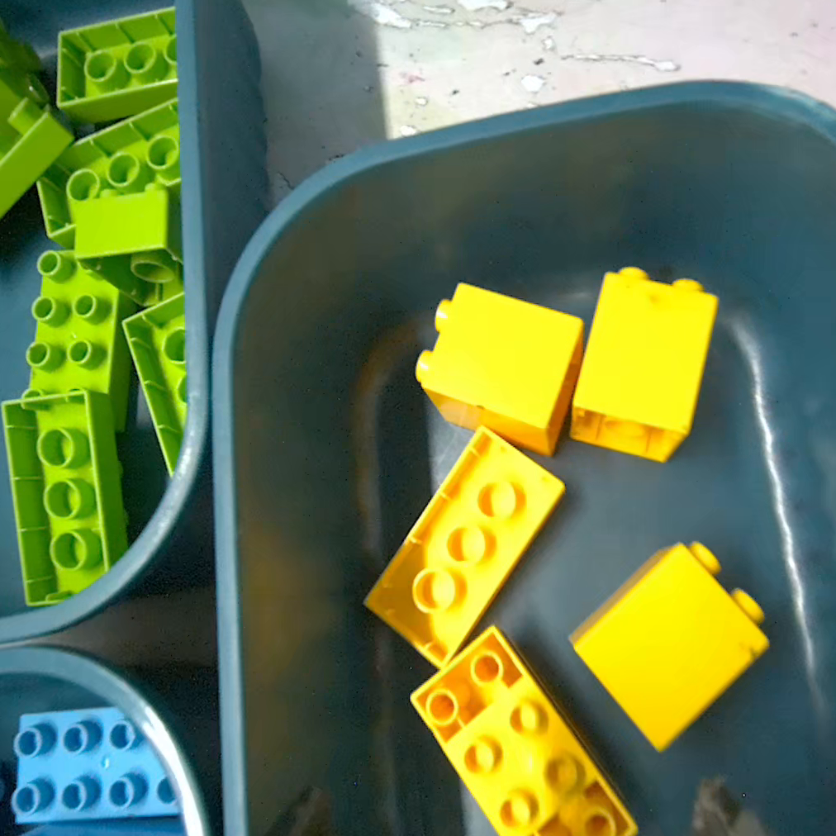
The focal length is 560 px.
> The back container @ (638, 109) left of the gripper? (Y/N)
N
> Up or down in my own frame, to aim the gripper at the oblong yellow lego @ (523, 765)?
down
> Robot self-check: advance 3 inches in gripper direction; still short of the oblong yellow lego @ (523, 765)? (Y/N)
N
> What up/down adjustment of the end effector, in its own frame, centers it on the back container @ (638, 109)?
104 millimetres up
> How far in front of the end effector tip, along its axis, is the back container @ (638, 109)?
94 millimetres
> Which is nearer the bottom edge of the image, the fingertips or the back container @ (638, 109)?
the fingertips
